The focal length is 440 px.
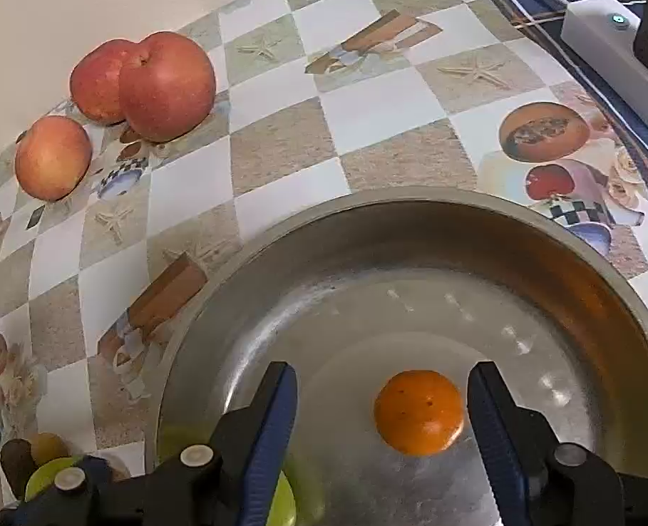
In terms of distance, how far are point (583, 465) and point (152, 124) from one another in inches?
12.17

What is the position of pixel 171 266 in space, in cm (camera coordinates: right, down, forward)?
(-9.3, 0.2, 25.4)

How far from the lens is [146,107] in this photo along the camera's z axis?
0.273m

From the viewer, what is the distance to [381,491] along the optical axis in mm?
177

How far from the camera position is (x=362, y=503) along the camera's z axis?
17.7 centimetres

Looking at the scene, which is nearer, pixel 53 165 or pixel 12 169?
pixel 53 165

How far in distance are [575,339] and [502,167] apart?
0.097 metres

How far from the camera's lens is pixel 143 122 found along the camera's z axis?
283mm

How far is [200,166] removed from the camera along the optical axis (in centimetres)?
28.3

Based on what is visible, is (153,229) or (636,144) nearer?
(636,144)

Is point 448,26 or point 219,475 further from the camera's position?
point 448,26

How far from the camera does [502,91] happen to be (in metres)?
0.228

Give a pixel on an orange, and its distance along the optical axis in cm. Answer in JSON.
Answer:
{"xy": [418, 410], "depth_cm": 15.8}

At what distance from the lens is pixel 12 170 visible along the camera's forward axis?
407 mm

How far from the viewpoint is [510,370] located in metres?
0.180

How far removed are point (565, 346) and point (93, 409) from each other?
0.272 meters

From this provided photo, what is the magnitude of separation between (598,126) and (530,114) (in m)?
0.040

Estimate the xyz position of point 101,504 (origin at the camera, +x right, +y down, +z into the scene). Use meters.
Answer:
(-0.046, 0.047, 0.069)
